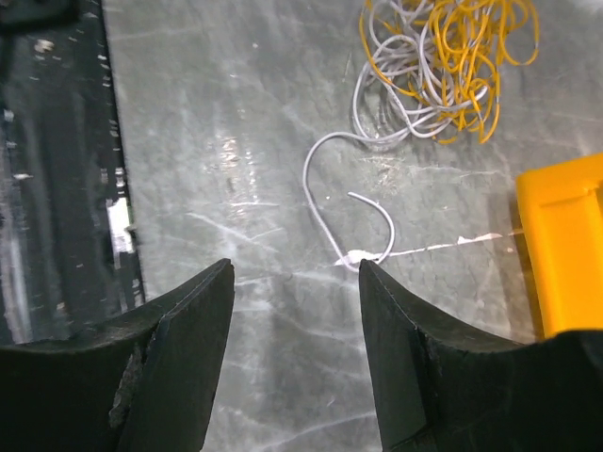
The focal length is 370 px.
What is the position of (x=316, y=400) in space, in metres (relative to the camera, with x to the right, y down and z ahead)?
(0.004, 0.092, 0.193)

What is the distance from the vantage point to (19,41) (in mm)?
205

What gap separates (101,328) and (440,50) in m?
0.175

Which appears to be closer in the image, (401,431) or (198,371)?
(401,431)

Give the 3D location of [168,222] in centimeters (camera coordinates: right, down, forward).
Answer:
(-7.6, -0.1, 20.0)

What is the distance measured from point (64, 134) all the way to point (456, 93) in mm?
210

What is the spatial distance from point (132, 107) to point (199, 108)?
3.8 centimetres

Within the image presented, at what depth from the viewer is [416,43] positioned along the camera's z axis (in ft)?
0.627

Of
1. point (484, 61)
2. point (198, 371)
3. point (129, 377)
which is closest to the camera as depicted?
point (129, 377)

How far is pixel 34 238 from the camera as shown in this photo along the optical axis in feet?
0.658

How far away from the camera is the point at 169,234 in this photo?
200 mm

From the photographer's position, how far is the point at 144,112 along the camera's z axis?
0.666ft

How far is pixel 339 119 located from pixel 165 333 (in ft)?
0.488

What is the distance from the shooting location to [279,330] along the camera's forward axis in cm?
19.5

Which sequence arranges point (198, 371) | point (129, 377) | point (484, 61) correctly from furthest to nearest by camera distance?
1. point (484, 61)
2. point (198, 371)
3. point (129, 377)

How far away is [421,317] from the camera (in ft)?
0.289

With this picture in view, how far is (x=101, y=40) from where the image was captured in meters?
0.205

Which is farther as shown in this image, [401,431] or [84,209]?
[84,209]

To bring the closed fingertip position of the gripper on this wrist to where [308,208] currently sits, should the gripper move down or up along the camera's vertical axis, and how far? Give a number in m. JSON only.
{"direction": "up", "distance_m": 0.027}

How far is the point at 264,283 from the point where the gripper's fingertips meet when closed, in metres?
0.052

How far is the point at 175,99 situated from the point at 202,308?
0.458 ft

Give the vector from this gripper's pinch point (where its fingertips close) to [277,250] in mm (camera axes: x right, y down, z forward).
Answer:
(-11, -5, 47)

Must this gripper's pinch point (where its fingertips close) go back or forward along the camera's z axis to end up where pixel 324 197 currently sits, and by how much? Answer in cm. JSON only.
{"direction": "forward", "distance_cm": 4.7}

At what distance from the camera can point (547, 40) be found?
192mm

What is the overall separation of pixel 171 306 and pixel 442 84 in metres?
0.163

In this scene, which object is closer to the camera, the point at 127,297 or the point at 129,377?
the point at 129,377

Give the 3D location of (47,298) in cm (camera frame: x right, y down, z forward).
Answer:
(-14.2, 4.0, 20.0)
